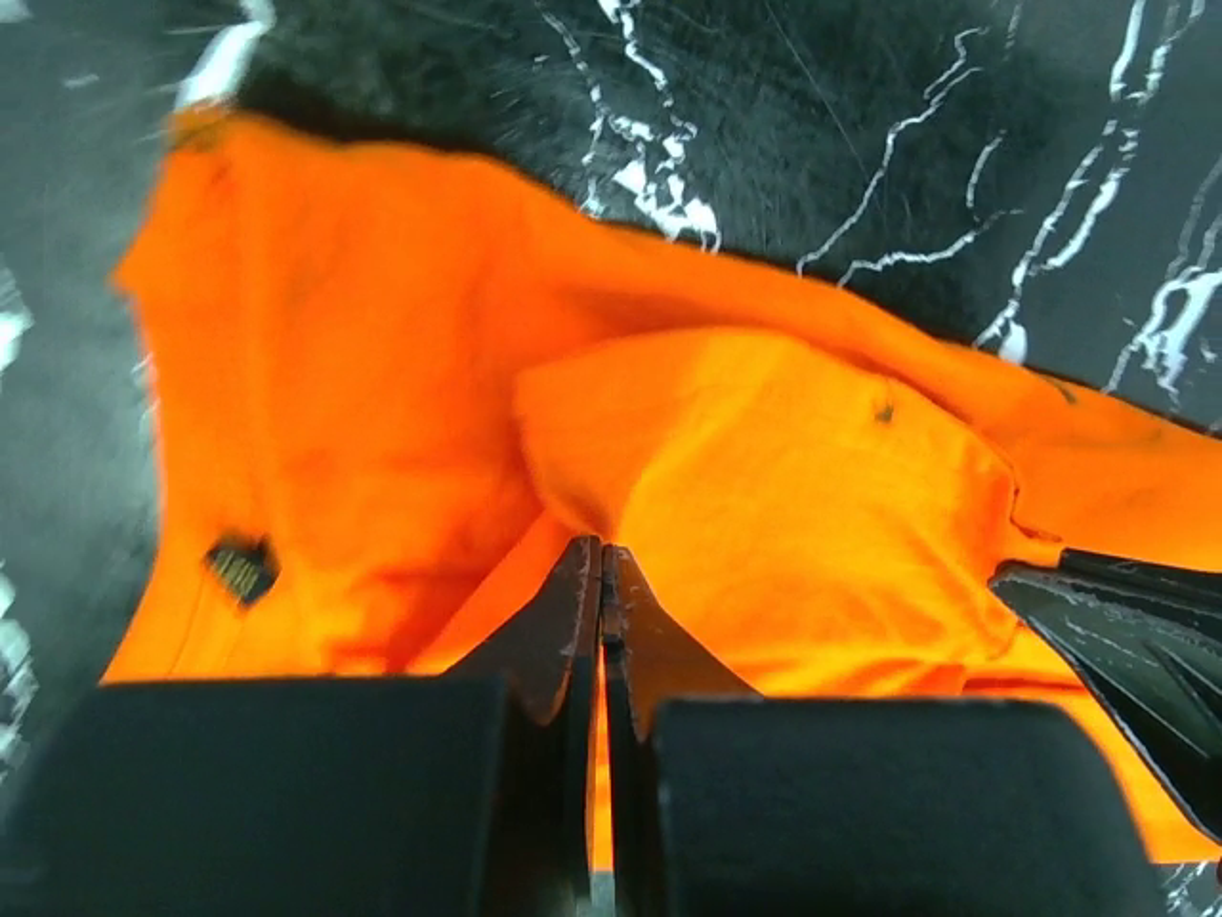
How far does the small dark label at <249, 572> sit from the orange cloth at <430, 373>? In centimeters, please. 6.2 cm
How wide does the hand have to open to take the small dark label at <249, 572>? In centimeters, please. 1.3 cm
